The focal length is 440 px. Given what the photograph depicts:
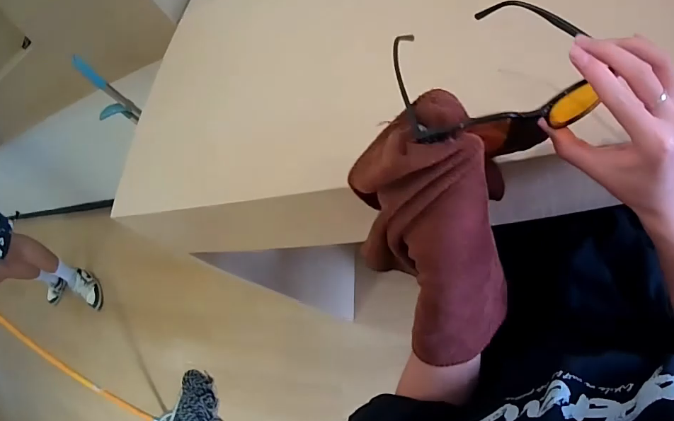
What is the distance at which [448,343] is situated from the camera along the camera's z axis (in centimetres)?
33.1

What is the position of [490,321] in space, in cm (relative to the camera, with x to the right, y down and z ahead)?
(12.6, 9.9, 35.2)

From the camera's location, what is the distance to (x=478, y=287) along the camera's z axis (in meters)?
0.31

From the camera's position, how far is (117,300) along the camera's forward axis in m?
1.33

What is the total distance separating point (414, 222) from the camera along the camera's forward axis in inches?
11.51

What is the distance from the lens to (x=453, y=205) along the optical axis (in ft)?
0.88

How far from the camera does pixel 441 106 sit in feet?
0.84

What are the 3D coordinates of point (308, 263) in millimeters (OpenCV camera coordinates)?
(-67, 120, 999)

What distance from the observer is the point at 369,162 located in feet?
1.00

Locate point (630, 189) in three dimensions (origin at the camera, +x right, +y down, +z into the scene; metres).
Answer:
(0.199, -0.008, 0.250)

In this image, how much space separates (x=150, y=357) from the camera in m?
1.39

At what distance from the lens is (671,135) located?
208mm
